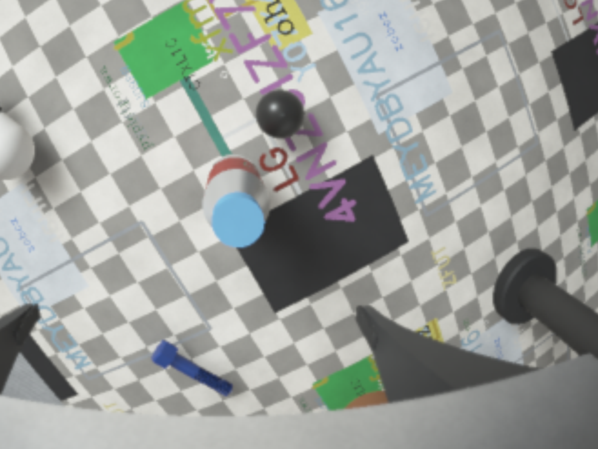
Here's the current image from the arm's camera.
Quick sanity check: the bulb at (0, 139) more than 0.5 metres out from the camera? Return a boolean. False
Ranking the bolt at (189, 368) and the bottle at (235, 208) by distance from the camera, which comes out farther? bolt
